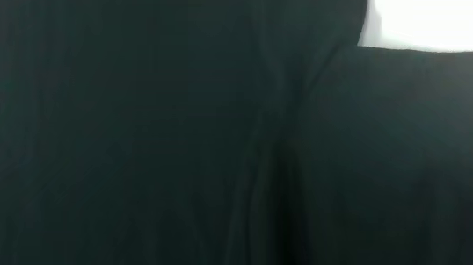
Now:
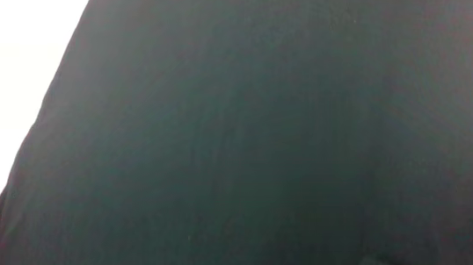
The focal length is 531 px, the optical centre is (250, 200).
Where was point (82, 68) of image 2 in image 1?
out of view
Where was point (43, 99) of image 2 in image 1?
out of view
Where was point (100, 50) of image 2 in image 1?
out of view
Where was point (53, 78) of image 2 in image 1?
out of view
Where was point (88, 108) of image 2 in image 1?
out of view
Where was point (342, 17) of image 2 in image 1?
out of view
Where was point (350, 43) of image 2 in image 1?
out of view
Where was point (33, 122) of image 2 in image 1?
out of view
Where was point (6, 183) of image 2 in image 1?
out of view
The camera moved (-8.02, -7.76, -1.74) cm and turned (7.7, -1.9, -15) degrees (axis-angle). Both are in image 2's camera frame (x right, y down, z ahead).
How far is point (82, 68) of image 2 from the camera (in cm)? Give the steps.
In image 1: out of view, so can't triangulate
Estimated depth ≈ 64.1 cm
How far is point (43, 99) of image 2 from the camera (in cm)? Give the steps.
In image 1: out of view, so can't triangulate
Estimated depth ≈ 65.2 cm
